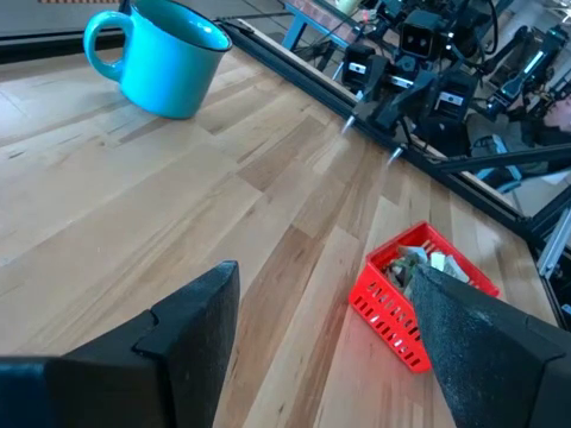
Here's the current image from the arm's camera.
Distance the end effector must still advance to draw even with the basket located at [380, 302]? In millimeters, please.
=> Roughly 199 millimeters
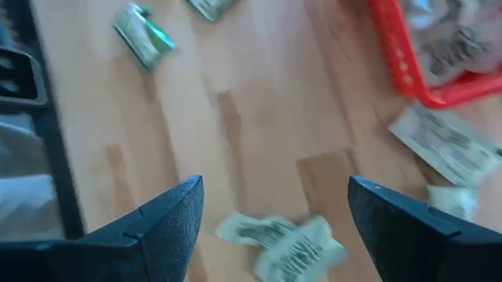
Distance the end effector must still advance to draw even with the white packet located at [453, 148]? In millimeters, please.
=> Roughly 52 millimeters
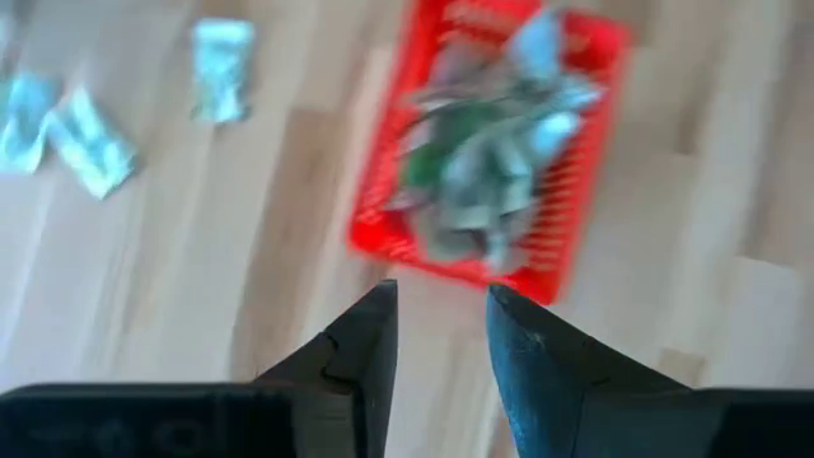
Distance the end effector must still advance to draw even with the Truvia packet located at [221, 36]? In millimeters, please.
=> Roughly 199 millimeters
